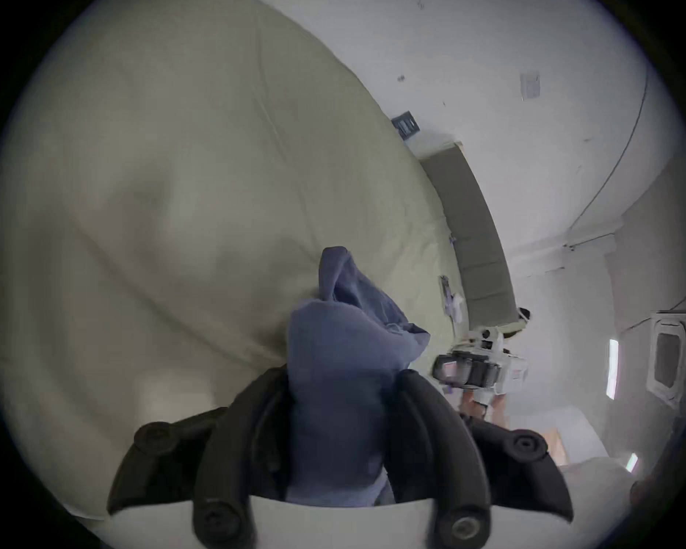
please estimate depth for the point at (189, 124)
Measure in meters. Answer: 0.100
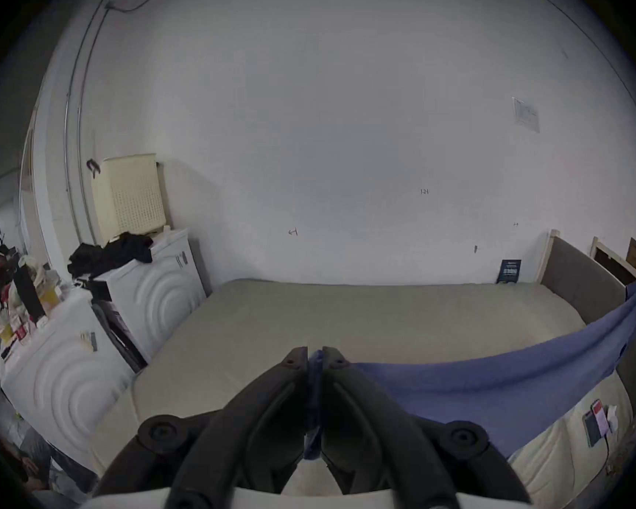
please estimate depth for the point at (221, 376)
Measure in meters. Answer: 0.550
